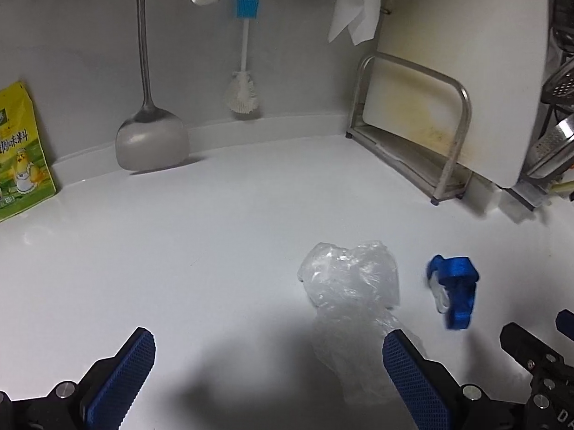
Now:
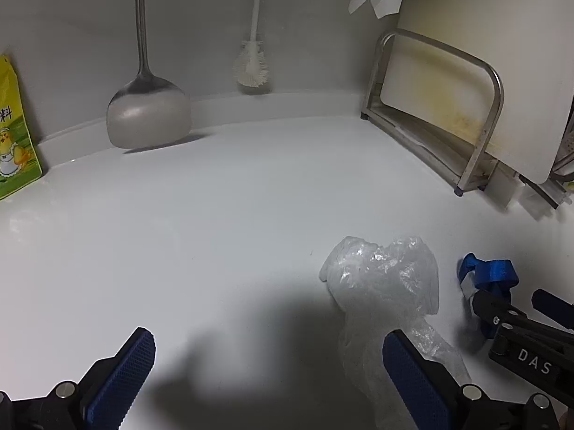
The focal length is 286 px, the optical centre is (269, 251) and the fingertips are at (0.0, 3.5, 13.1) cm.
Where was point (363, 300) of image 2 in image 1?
[330, 293]
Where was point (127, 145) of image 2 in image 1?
[133, 167]
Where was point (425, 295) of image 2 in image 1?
[382, 288]
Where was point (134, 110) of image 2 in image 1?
[139, 136]
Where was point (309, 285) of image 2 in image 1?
[289, 285]
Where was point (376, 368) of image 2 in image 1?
[344, 352]
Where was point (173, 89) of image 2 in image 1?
[173, 117]
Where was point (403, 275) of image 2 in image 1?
[362, 271]
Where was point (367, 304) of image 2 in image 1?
[333, 296]
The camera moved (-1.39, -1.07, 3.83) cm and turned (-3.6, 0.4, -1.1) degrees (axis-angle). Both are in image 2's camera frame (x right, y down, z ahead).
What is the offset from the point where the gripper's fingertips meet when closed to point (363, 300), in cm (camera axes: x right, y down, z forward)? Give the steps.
In image 1: (330, 293)
Lens distortion: small
Corrected for the turn = (330, 293) rotated by (3.6, -0.4, 1.1) degrees = (327, 276)
Disparity in x = 327 - 363 = -36 px
Pixels from centre = 327 - 269 = 58 px
Depth = (focal length × move right - pixels from centre × move ahead) / disparity = (286 × (-1.39) - 58 × 3.83) / (-36) = (-397.54 - 222.14) / (-36) = -619.68 / (-36) = 17.2 cm
Right of the camera ≈ 5.9 cm
Down from the camera ≈ 3.1 cm
Offset = (right, down, depth) - fingertips = (5.9, 3.1, 17.2) - (0.0, 3.5, 13.1) = (5.9, -0.4, 4.1) cm
Between the fingers? no
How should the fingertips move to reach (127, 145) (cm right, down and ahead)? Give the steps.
In image 1: (133, 167)
Lens distortion: too large to triangulate
Depth by eye ≈ 28.0 cm
Right of the camera ≈ -16.1 cm
Down from the camera ≈ -12.1 cm
Offset = (right, down, depth) - fingertips = (-16.1, -12.1, 28.0) - (0.0, 3.5, 13.1) = (-16.1, -15.6, 14.9) cm
Between the fingers? no
